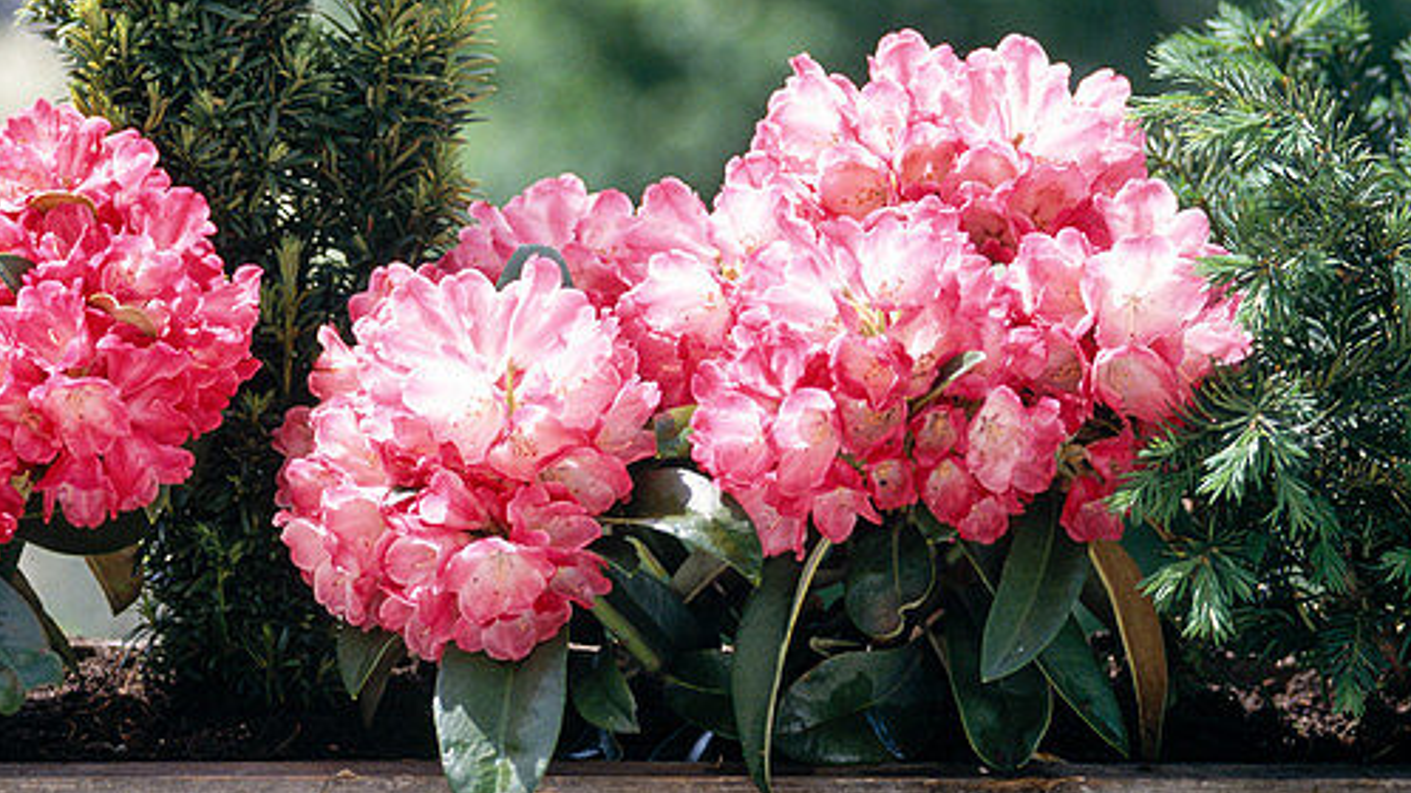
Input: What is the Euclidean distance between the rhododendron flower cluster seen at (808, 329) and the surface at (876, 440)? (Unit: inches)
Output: 1.9 inches
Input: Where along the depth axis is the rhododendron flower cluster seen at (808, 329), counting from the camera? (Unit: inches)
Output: 44.0 inches
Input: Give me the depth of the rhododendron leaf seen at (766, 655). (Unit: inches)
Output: 44.4 inches
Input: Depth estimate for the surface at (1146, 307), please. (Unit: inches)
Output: 44.5 inches
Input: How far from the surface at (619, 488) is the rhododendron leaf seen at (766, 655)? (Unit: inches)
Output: 3.3 inches
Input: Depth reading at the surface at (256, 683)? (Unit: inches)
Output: 49.3 inches
